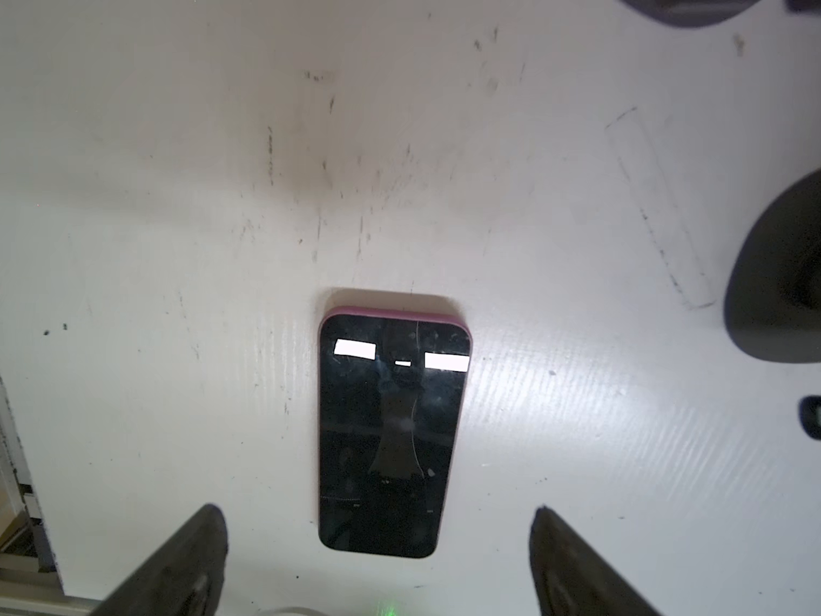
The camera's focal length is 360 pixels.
Compute the lateral displacement of the flat pink phone seen at <390, 433> from the center of the fingertips. In mm, please. -> right by 8 mm
i need the depth for the flat pink phone seen at <390, 433>
In mm, please. -> ~186 mm
